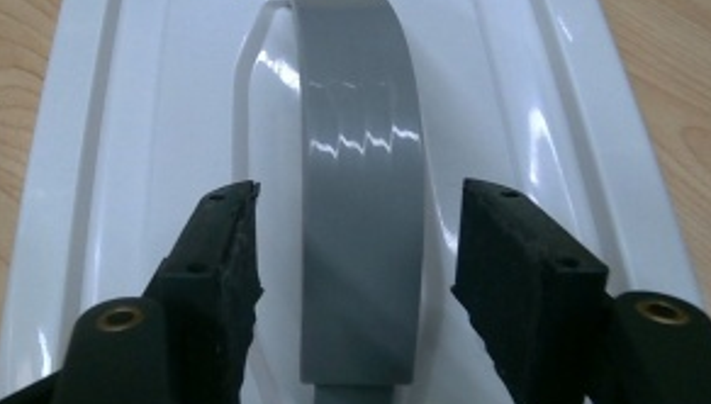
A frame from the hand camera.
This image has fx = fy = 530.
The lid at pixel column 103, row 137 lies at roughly 15 cm from the camera.
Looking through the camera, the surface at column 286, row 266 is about 12 cm away.
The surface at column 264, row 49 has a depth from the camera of 16 cm.
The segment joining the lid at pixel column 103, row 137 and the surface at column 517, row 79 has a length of 12 cm.
